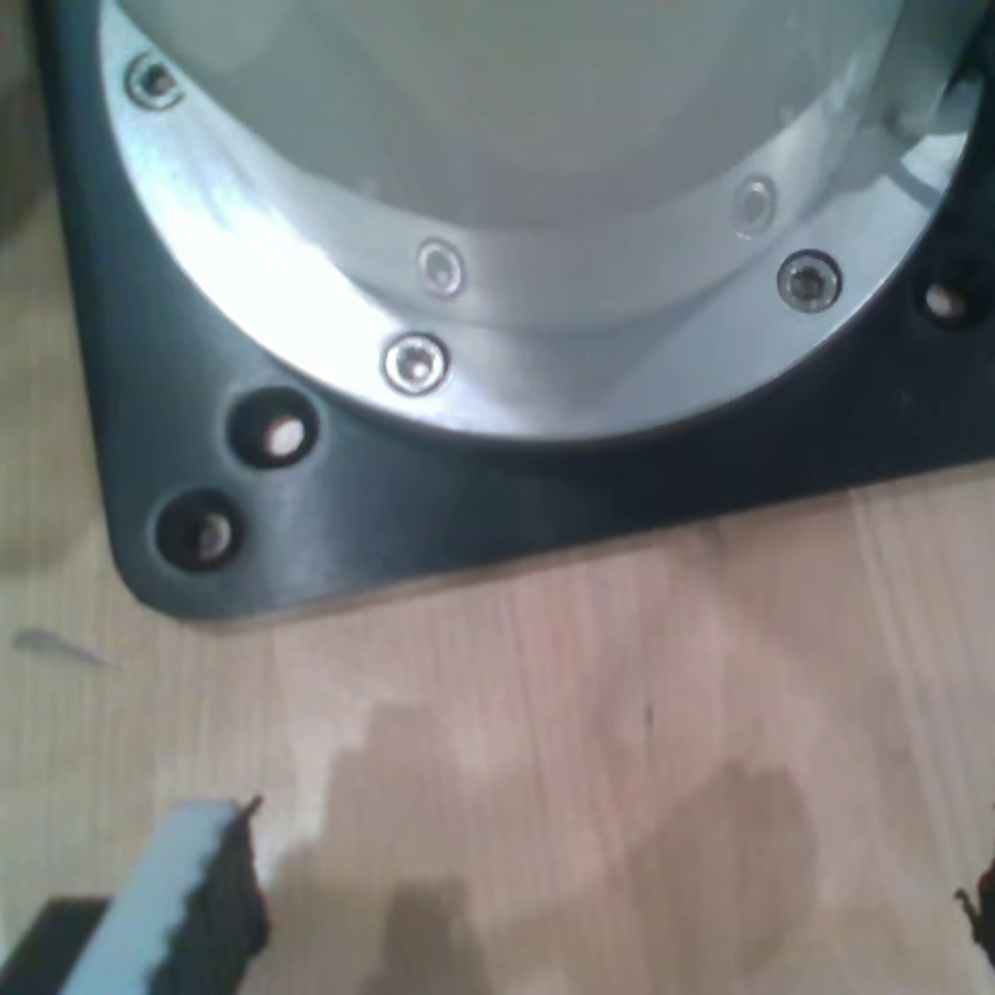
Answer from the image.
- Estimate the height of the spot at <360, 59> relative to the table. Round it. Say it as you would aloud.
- seven centimetres
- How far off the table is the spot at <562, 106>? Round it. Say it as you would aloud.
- seven centimetres
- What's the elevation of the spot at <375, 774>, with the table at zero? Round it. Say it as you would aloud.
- zero centimetres
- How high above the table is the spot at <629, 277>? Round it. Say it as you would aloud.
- two centimetres
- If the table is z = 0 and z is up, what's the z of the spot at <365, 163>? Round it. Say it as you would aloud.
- six centimetres
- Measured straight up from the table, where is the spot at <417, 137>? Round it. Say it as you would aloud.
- six centimetres
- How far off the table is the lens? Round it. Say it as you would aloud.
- eighteen centimetres
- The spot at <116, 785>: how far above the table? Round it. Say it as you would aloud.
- zero centimetres
